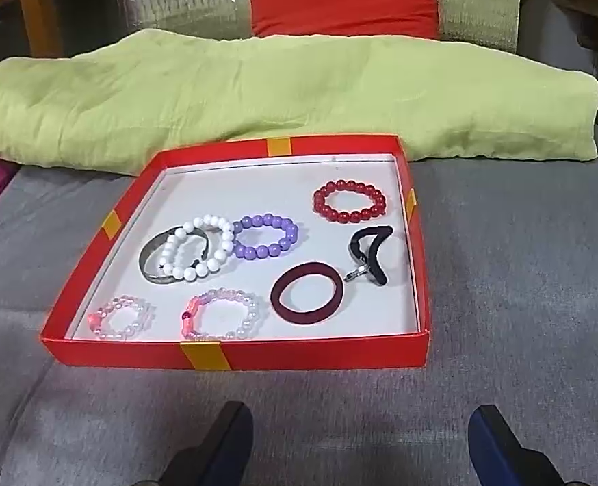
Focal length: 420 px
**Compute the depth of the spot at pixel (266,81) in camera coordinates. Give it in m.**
Depth: 0.451 m.

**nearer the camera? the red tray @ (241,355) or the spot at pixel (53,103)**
The red tray @ (241,355) is nearer the lens.

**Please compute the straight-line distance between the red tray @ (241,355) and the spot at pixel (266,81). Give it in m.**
Best guess: 0.328 m.

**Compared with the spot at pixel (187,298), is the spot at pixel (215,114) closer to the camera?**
no

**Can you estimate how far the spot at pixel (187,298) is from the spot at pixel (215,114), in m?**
Just about 0.230 m.

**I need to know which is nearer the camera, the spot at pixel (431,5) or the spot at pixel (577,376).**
The nearer one is the spot at pixel (577,376).

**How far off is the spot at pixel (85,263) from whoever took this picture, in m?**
About 0.321 m.

